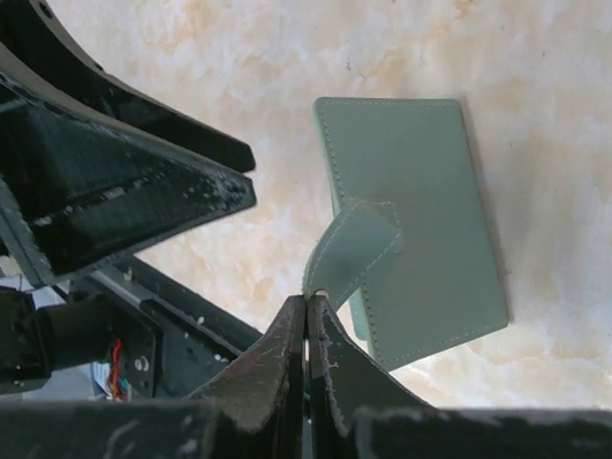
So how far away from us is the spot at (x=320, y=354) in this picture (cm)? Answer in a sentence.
The camera is separated from the spot at (x=320, y=354) by 9.7 cm.
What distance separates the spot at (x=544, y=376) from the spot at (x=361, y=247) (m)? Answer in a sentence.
The straight-line distance between the spot at (x=544, y=376) and the spot at (x=361, y=247) is 0.116 m.
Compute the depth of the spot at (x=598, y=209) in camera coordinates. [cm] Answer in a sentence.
The depth of the spot at (x=598, y=209) is 18.9 cm.
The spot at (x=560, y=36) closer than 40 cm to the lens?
yes
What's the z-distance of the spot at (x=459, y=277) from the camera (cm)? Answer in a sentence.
The distance between the lens and the spot at (x=459, y=277) is 20.4 cm.
